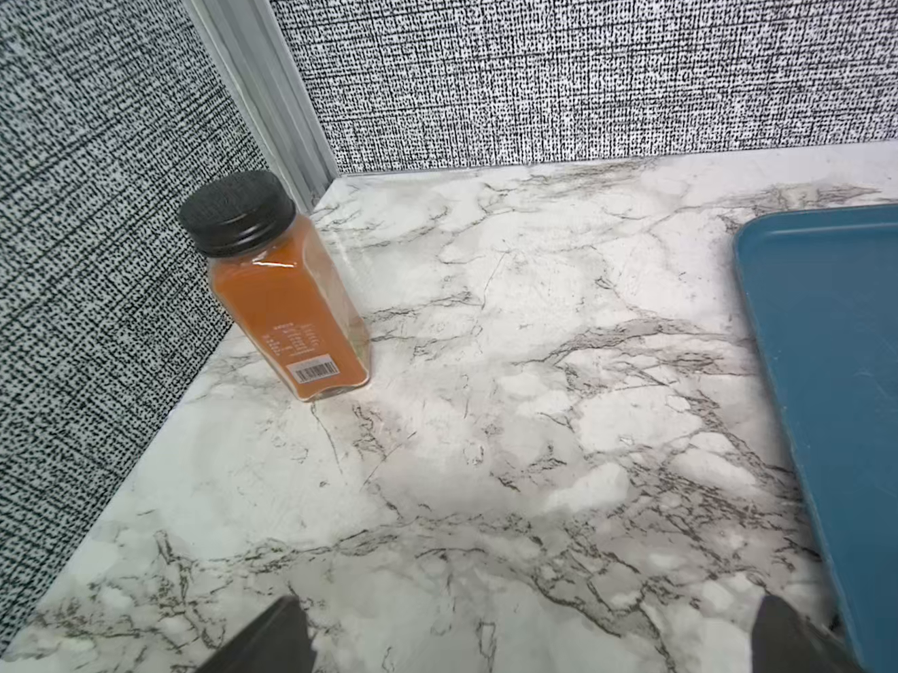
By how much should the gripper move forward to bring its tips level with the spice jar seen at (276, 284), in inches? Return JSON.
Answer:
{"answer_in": 5.2}
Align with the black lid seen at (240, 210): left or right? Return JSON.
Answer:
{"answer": "left"}
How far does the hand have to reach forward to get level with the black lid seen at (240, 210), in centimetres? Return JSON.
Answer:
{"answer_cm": 13.2}
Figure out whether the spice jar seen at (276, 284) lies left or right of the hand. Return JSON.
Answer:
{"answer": "left"}
